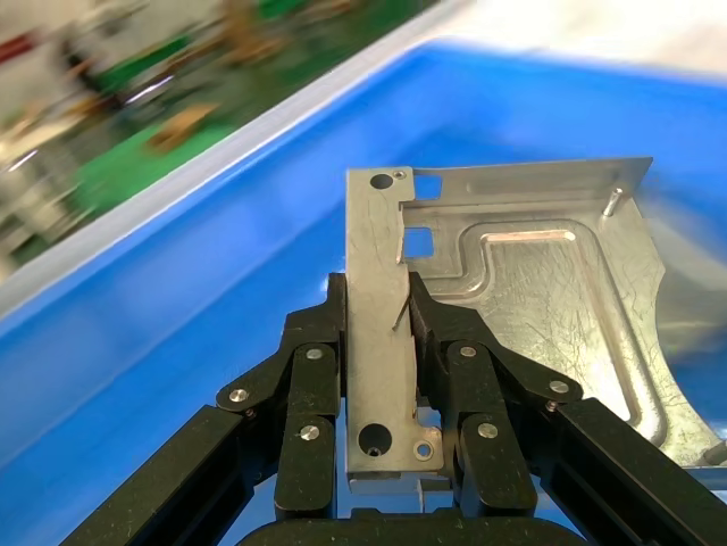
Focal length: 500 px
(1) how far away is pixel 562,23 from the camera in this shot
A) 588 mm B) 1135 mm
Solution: A)
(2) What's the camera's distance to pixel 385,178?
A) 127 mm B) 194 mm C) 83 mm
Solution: B)
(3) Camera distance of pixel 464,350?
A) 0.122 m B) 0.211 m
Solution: A)
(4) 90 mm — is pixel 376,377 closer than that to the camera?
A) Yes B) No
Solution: B)
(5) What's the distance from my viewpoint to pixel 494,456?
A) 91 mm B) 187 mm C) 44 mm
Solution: A)
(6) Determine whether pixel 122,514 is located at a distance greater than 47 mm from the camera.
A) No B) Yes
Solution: B)
